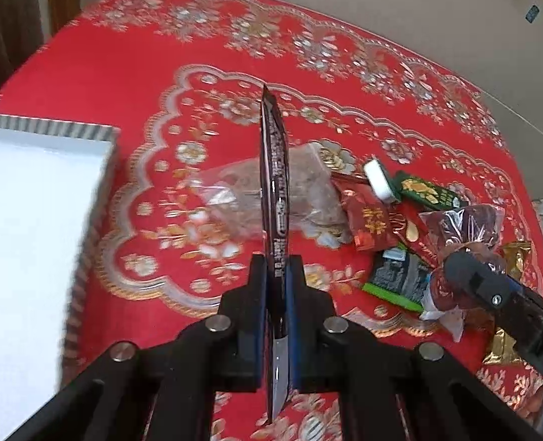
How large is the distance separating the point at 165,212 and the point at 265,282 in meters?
0.159

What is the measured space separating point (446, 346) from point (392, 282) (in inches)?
3.87

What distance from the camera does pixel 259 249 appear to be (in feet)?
0.813

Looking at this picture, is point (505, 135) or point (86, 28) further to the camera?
point (505, 135)

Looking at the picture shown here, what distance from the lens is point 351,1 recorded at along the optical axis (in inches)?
19.40

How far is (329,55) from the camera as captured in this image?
1.422 feet

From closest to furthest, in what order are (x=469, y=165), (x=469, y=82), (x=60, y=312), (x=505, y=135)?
1. (x=60, y=312)
2. (x=469, y=165)
3. (x=469, y=82)
4. (x=505, y=135)

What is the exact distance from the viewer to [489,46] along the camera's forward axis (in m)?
0.509

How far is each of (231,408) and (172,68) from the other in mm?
348

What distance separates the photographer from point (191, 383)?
6.1 centimetres

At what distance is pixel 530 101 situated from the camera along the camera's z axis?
0.605 metres

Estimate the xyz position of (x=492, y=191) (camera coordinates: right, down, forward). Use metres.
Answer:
(0.350, -0.036, 0.396)

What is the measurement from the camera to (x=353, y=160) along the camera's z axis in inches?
12.96

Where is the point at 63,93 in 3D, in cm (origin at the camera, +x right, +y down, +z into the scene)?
(-22.8, -13.1, 25.9)

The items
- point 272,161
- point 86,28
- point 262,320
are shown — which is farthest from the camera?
point 86,28

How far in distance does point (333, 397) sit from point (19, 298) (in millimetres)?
245

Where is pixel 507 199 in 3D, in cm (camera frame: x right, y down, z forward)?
(39.3, -2.4, 40.3)

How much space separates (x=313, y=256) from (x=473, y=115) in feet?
1.666

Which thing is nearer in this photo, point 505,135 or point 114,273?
point 114,273

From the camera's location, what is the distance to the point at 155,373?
0.071 meters

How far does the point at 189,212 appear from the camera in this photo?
244 mm

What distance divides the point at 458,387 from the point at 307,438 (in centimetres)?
17.8

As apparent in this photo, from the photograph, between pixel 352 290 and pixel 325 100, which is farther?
pixel 325 100
